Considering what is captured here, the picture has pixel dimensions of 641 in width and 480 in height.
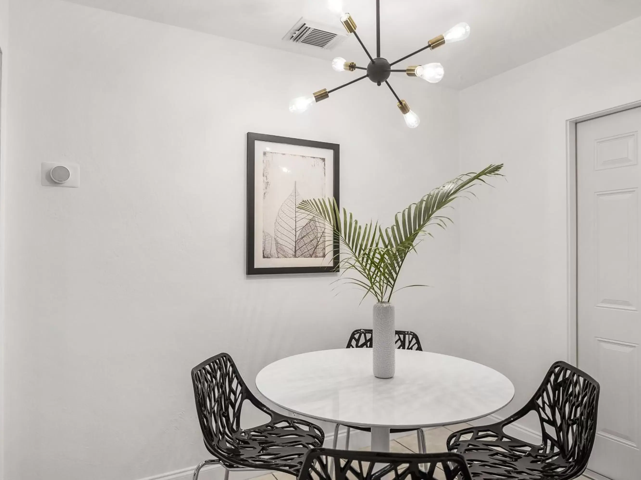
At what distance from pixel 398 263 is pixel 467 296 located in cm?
171

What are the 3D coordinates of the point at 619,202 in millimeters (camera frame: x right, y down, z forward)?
(1683, -209, 2475)

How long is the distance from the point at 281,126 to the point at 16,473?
2.21m

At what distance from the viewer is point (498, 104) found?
3.12 metres

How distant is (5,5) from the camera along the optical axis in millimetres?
2008

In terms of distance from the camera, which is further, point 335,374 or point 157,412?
point 157,412

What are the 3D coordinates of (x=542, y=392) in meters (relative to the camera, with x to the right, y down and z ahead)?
(1.00, 0.69, 1.98)

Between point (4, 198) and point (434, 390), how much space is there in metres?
2.06

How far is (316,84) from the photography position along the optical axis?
283cm

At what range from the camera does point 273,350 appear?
2670mm

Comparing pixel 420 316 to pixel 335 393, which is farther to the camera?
pixel 420 316

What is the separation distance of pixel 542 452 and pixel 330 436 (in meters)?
1.38

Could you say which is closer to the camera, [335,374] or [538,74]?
[335,374]

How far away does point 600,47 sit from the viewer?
8.23 feet

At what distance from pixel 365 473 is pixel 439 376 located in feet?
3.41

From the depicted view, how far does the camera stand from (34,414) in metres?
2.09

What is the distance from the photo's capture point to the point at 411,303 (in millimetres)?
3185

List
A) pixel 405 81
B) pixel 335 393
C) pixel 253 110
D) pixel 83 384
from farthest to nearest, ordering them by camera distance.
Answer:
pixel 405 81 > pixel 253 110 > pixel 83 384 > pixel 335 393

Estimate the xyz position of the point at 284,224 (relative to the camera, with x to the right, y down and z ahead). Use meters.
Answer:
(-0.22, -0.10, 2.68)

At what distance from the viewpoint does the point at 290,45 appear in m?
2.65

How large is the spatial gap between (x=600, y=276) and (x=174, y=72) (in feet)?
8.80

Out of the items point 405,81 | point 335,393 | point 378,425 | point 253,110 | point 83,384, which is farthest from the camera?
point 405,81

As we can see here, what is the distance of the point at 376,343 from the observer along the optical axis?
75.4 inches
